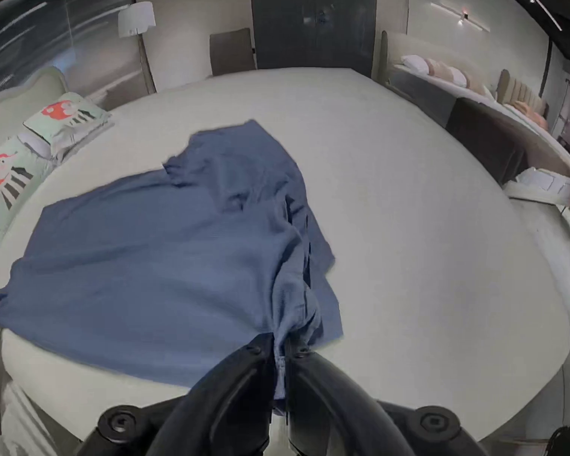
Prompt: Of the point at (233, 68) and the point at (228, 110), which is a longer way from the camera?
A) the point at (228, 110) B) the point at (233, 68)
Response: B

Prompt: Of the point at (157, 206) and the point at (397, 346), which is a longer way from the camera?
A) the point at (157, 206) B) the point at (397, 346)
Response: A

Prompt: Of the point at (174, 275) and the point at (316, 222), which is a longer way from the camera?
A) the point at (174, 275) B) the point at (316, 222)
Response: B

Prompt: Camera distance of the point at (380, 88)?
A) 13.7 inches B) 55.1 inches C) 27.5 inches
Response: C

